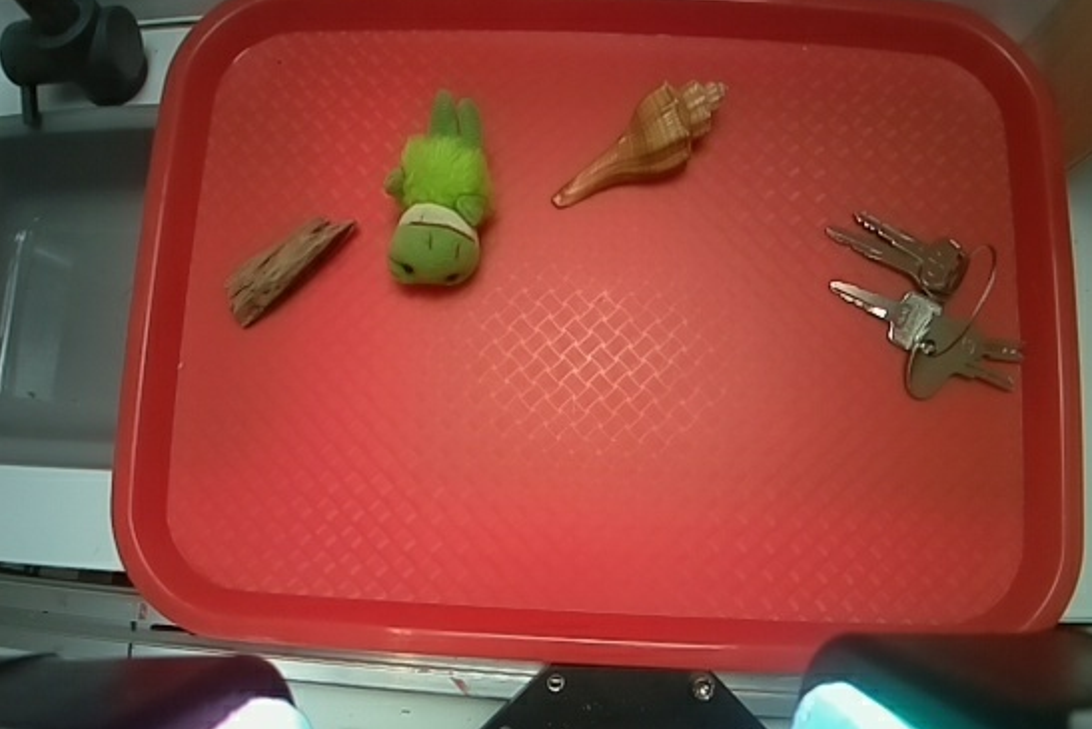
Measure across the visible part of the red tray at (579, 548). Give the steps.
Real size: about 41.5 cm
Edge pixels: (135, 297), (1074, 342)
Size in pixels = sqrt((1074 - 135)^2 + (342 - 297)^2) = 940 px
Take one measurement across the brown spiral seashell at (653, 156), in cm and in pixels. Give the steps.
Real size: about 2.6 cm
Edge pixels: (626, 132), (670, 172)
Size in pixels = sqrt((670 - 626)^2 + (172 - 132)^2) = 59 px
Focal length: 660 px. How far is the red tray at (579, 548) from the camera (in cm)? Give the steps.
Depth = focal length * real size / size in pixels = 660 * 41.5 / 940 = 29.1 cm
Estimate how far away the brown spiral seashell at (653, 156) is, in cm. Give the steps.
Depth = focal length * real size / size in pixels = 660 * 2.6 / 59 = 29.1 cm
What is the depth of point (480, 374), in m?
0.290
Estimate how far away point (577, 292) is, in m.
0.291
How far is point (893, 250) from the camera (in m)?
0.285
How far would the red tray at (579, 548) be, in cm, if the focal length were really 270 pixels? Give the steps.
Depth = focal length * real size / size in pixels = 270 * 41.5 / 940 = 11.9 cm
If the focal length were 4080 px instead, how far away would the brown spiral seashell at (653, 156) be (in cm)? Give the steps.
Depth = focal length * real size / size in pixels = 4080 * 2.6 / 59 = 179.8 cm
